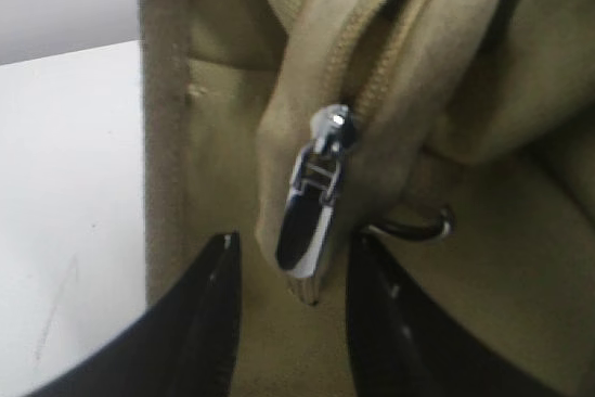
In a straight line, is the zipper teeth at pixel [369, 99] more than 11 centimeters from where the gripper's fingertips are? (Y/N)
N.
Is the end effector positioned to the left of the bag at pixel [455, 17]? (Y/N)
Y.
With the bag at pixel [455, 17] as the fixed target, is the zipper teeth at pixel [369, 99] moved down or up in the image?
Up.
